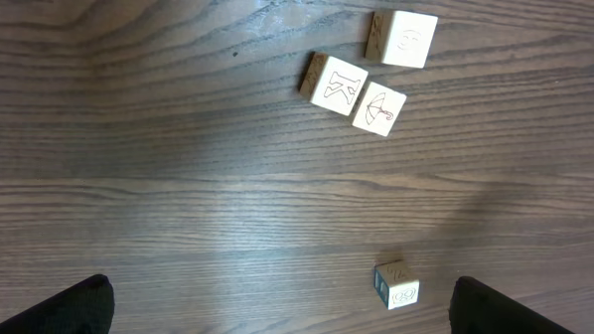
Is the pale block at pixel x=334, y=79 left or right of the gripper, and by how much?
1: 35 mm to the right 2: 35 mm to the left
1
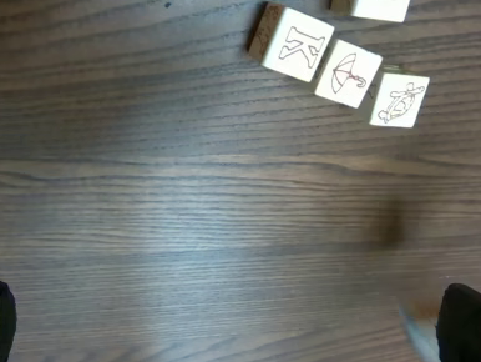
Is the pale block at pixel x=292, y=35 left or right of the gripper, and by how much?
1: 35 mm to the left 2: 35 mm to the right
2
